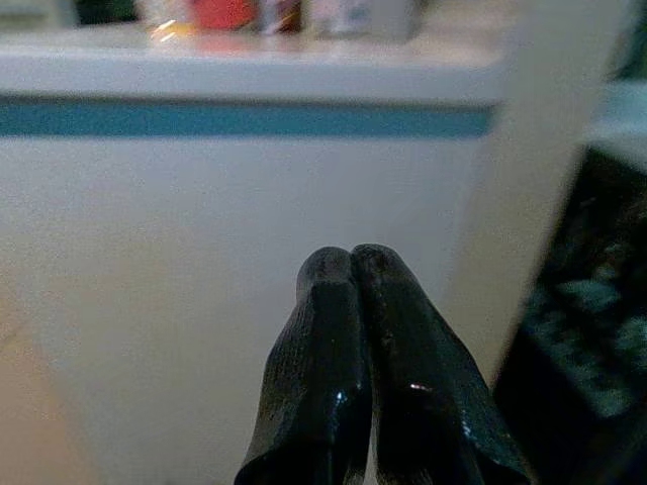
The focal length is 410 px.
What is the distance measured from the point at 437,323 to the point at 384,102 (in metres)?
0.357

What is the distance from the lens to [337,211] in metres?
0.468

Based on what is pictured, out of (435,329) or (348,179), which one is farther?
(348,179)

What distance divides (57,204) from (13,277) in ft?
0.457

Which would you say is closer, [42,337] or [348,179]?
[348,179]

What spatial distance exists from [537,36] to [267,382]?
41.6 centimetres

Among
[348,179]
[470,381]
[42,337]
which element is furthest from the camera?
[42,337]

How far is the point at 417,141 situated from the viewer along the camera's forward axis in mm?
424

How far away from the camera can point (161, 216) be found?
1.535 ft

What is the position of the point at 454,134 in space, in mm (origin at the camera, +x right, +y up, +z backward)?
(137, 107, -420)

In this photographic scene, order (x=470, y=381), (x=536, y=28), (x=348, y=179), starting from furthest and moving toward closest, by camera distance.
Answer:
1. (x=348, y=179)
2. (x=536, y=28)
3. (x=470, y=381)

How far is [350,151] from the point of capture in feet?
1.405

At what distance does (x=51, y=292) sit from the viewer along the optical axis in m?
0.528

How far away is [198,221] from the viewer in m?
0.472

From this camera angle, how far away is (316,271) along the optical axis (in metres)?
0.082

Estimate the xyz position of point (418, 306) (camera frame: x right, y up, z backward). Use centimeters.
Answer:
(1.7, -1.2, -7.1)

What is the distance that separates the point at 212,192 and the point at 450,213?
273 mm

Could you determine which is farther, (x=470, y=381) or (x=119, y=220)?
(x=119, y=220)

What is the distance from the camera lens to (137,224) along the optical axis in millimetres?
473

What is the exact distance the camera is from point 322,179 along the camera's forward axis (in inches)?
17.55

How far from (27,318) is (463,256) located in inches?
23.19

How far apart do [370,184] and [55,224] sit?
1.217ft

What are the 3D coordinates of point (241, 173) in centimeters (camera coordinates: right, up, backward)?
(-8.9, 7.0, -44.0)
